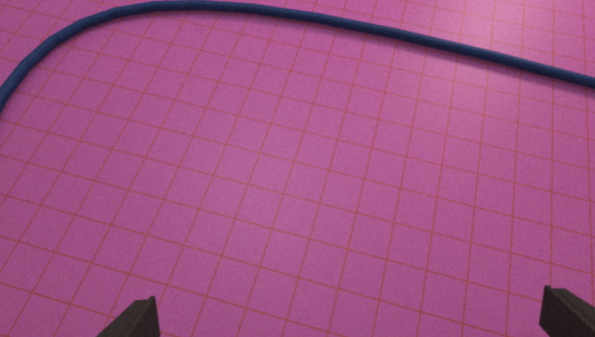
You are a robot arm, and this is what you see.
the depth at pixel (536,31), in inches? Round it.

about 6 inches

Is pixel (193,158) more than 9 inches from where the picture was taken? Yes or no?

no

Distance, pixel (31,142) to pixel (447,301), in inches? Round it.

about 6 inches

